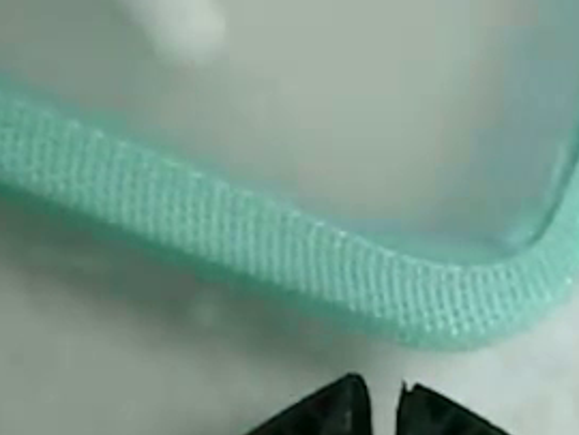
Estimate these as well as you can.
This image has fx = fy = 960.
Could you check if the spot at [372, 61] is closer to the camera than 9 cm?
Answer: nope
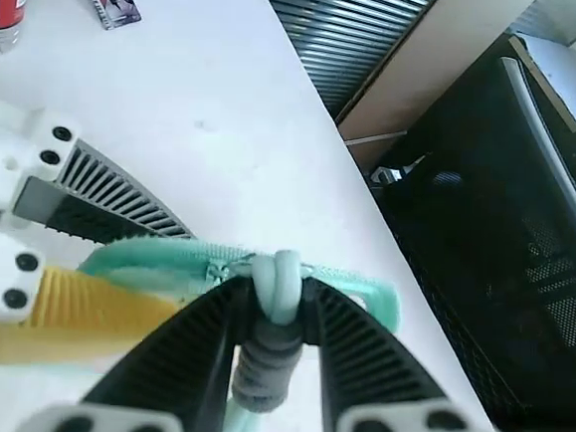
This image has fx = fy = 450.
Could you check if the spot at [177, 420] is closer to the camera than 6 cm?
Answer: nope
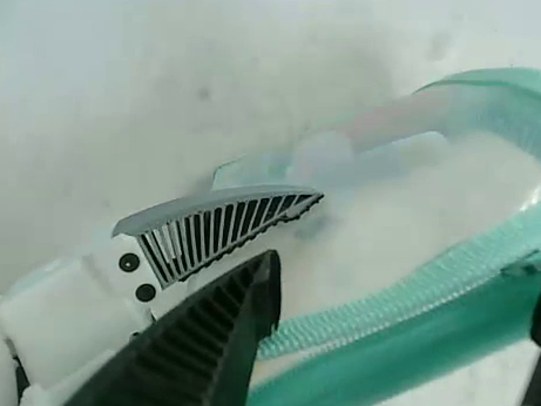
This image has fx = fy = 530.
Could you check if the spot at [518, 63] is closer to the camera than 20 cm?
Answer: nope
